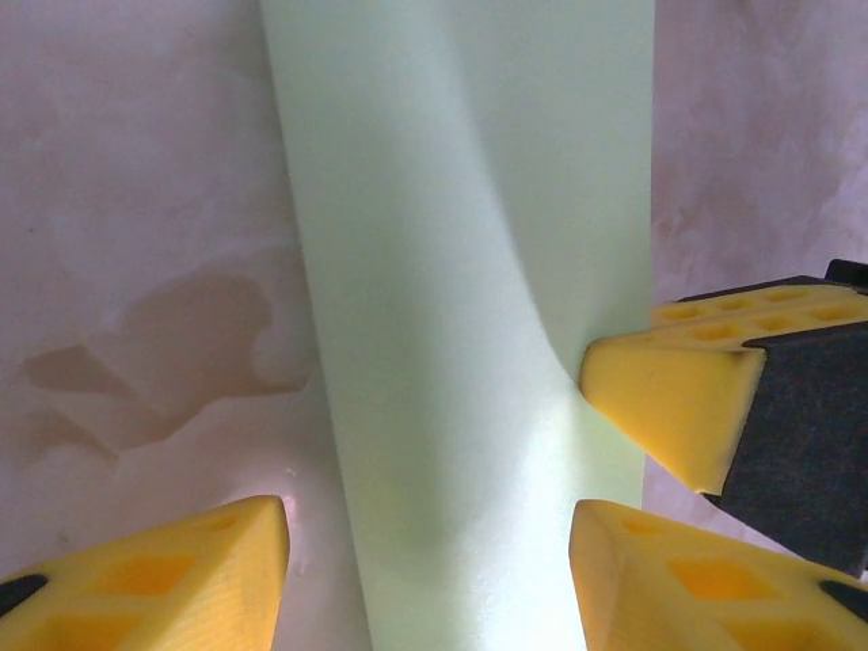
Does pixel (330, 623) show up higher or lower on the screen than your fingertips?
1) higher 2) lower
2) lower

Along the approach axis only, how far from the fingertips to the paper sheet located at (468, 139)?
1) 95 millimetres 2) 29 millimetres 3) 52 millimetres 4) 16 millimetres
3) 52 millimetres

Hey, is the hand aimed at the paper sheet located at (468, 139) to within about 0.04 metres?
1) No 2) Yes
1) No

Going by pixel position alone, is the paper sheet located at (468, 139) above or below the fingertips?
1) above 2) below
1) above

